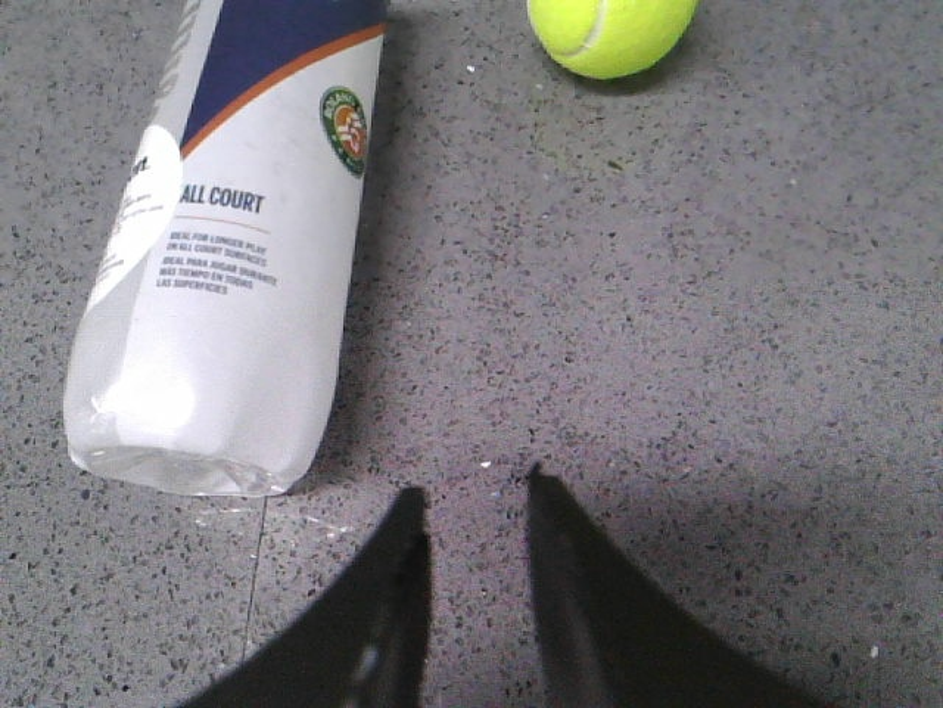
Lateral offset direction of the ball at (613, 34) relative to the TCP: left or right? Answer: Right
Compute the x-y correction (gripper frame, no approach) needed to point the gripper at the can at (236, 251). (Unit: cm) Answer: 6.8 cm to the left, then 2.2 cm up
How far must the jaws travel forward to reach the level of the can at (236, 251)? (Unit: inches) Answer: 3.9 in
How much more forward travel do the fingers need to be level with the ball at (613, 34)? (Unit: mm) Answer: 202 mm
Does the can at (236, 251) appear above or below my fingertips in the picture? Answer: Above
